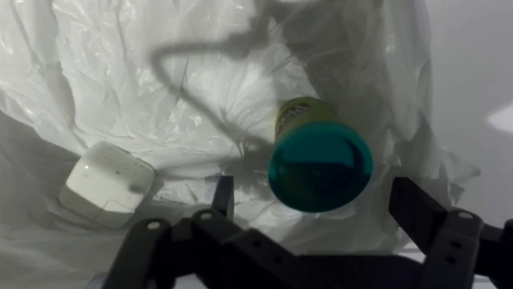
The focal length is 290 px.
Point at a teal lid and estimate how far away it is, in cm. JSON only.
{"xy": [320, 164], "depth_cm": 14.8}
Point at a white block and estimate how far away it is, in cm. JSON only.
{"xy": [106, 185], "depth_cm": 18.5}
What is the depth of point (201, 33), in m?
0.165
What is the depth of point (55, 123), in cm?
18.8
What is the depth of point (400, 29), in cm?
16.1
